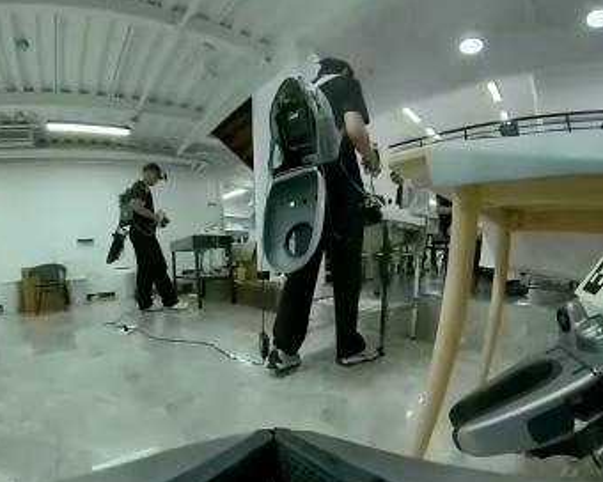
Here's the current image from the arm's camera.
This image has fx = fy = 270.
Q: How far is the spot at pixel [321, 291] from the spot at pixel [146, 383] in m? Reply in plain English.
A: As the crow flies, the spot at pixel [321, 291] to the spot at pixel [146, 383] is 1.62 meters.
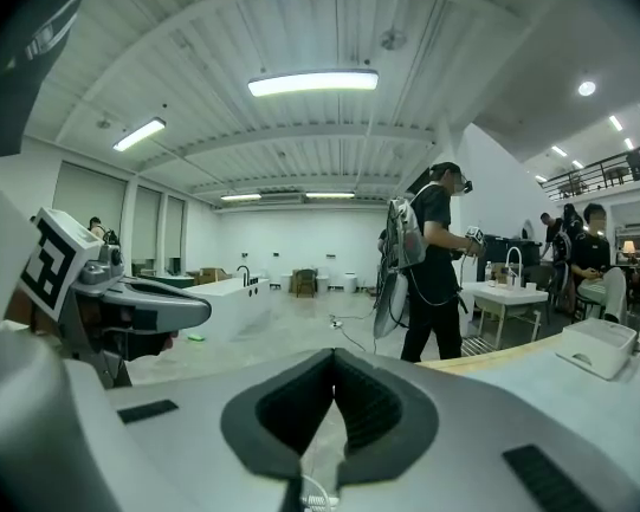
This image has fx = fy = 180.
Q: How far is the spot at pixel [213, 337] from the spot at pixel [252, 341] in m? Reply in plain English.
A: As the crow flies, the spot at pixel [213, 337] to the spot at pixel [252, 341] is 0.48 meters.
